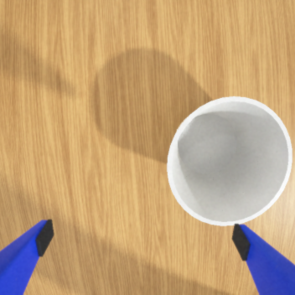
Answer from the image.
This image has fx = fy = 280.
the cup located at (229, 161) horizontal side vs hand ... Right
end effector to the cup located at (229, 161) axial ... 13.0 centimeters
